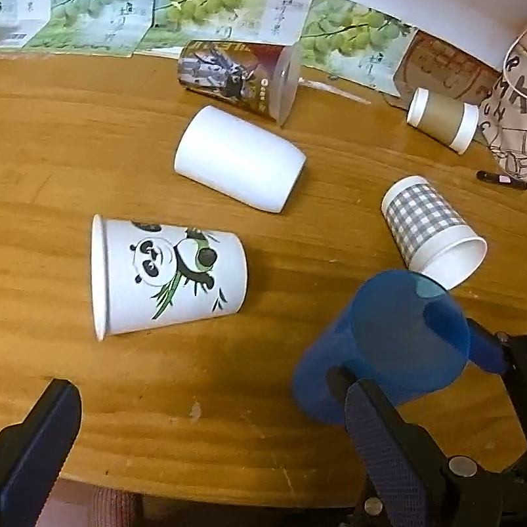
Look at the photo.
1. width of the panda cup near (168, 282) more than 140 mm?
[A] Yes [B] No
B
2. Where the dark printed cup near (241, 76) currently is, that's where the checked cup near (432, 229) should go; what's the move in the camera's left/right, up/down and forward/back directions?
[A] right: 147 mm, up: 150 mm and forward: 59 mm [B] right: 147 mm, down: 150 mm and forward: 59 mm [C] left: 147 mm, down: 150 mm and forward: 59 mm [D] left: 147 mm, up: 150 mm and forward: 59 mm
D
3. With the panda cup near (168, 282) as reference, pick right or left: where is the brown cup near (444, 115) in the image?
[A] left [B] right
B
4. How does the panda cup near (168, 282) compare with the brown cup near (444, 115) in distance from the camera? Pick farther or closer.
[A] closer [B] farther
A
